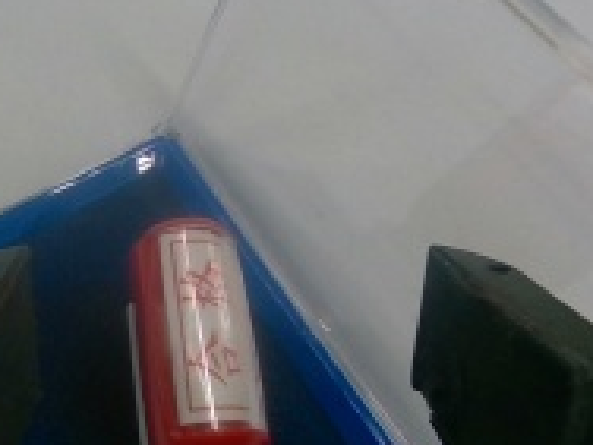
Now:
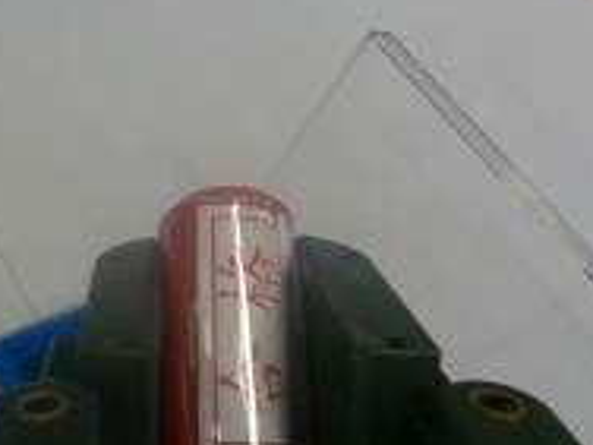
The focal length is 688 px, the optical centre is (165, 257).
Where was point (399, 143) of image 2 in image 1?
[371, 8]
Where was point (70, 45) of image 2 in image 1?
out of view
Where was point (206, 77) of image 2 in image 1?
out of view
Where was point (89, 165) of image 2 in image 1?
[14, 61]
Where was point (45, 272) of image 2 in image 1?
out of view
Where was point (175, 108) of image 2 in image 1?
out of view
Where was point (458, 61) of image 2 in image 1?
out of view
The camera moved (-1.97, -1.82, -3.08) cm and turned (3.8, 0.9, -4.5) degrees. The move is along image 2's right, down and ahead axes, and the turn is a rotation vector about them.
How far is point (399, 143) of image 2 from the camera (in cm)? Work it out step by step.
Same point in image 1: (371, 8)
Lens distortion: small
With the camera's turn undone = (371, 8) rotated by (-3.8, -0.9, 4.5) degrees = (372, 75)
Disparity in y = 75 - 143 = -68 px
Pixels from centre = 75 - 257 = -182 px
Depth = (focal length * move down - pixels from centre * move ahead) / disparity = (688 * (-1.82) - (-182) * (-3.08)) / (-68) = (-1252.16 - 560.56) / (-68) = -1812.72 / (-68) = 26.7 cm
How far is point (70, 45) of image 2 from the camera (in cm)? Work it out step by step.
Same point in image 1: out of view, so can't triangulate
Depth: about 28.7 cm
